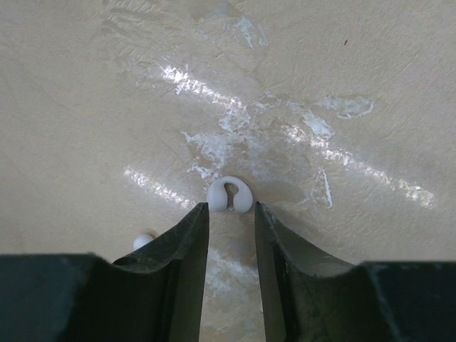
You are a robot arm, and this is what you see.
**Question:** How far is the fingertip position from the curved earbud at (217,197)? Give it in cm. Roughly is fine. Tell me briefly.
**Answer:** Around 3 centimetres to the curved earbud at (217,197).

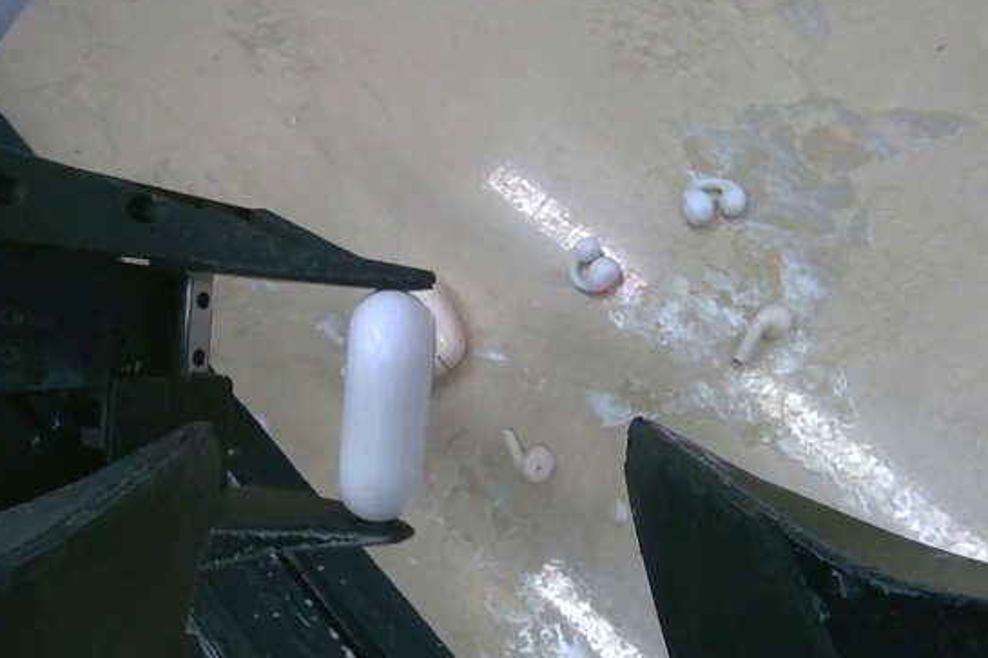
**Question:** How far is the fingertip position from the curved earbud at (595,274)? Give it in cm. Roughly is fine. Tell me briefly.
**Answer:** Around 22 centimetres to the curved earbud at (595,274).

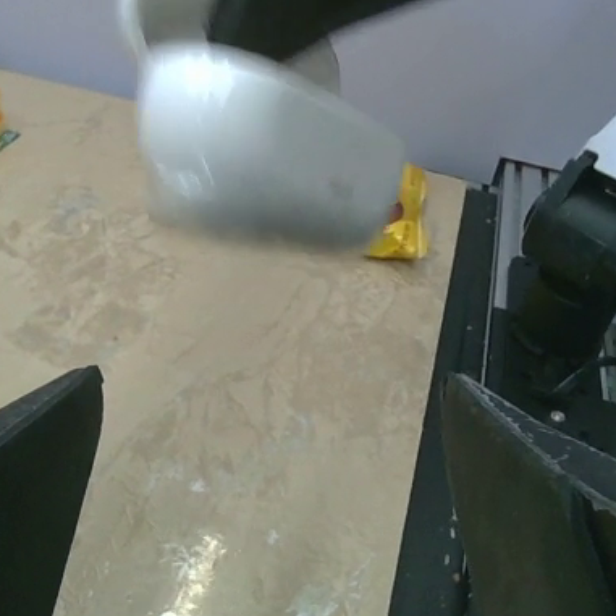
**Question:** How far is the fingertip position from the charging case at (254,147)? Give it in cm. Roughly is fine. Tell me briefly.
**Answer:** Around 7 centimetres to the charging case at (254,147).

